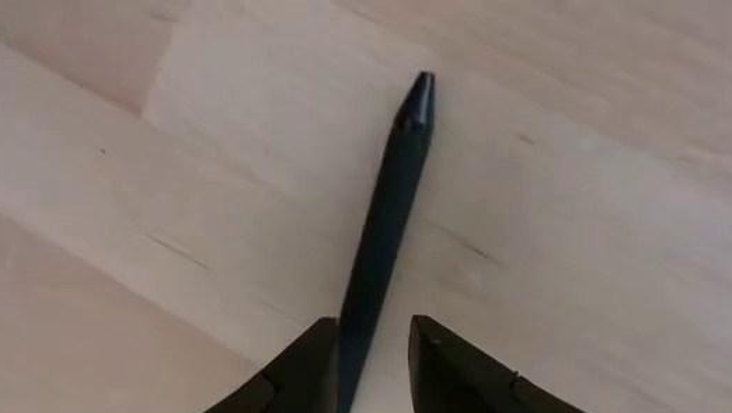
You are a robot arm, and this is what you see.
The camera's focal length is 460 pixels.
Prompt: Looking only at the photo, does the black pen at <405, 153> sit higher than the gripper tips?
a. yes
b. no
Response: a.

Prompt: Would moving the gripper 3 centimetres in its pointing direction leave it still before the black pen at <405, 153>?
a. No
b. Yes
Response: a.

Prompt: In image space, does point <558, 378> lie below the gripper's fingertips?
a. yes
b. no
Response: a.

